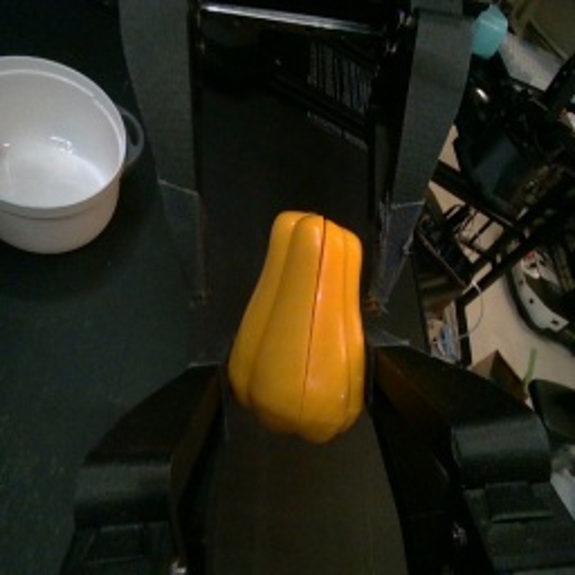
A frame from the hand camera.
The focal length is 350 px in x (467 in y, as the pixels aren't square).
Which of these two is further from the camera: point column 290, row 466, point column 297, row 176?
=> Point column 297, row 176
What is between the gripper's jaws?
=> A yellow-orange, ribbed, squash-like object
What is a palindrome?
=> A palindrome is a word or phrase that reads the same forwards and backwards.
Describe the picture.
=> A view from a gripper shows a ribbed yellow-orange object between dark jaws, with a white pot on a dark surface to the left and a cluttered floor to the right.
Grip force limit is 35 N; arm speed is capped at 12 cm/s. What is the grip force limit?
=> 35 N
